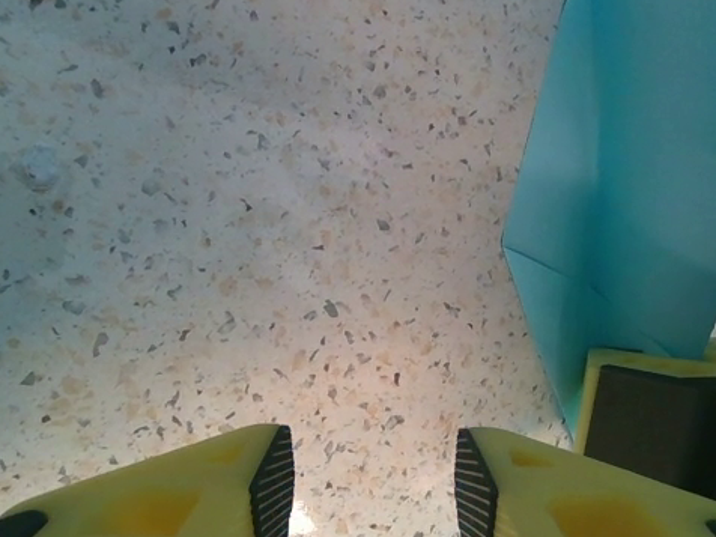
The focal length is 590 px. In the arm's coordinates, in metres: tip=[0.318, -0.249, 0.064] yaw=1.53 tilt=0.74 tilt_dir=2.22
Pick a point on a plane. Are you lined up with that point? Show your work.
Plane: pixel (655, 179)
Spot straight below the gripper: (245, 379)
Error right in the picture ~ 0.129 m
Error up in the picture ~ 0.050 m
Picture right, in the arm's axes = (cos(yaw), sin(yaw)) = (cos(1.53), sin(1.53)) = (0.041, 0.999)
Picture up, in the arm's axes = (-sin(yaw), cos(yaw)) = (-0.999, 0.041)
Move = error right * picture right + error up * picture up = 0.129 * (0.041, 0.999) + 0.050 * (-0.999, 0.041) = (-0.045, 0.131) m
New position = tip + move = (0.318, -0.249) + (-0.045, 0.131) = (0.273, -0.118) m
Distance to move = sqrt((-0.045)**2 + 0.131**2) = 0.139 m
Lined up (within 0.02 m)? 0.139 >= 0.02, so no
